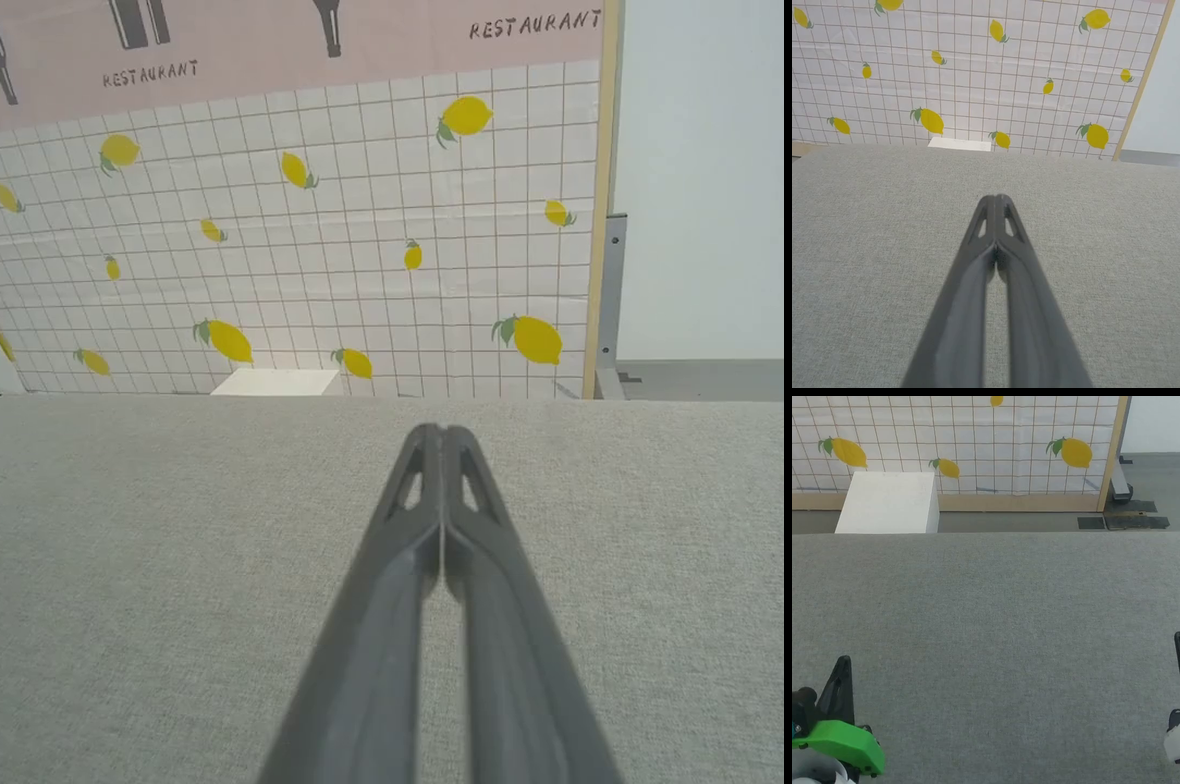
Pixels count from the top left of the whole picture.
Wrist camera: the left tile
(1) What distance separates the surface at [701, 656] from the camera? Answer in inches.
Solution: 8.5 in
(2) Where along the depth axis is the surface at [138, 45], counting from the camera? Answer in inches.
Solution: 31.6 in
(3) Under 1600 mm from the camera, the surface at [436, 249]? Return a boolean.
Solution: True
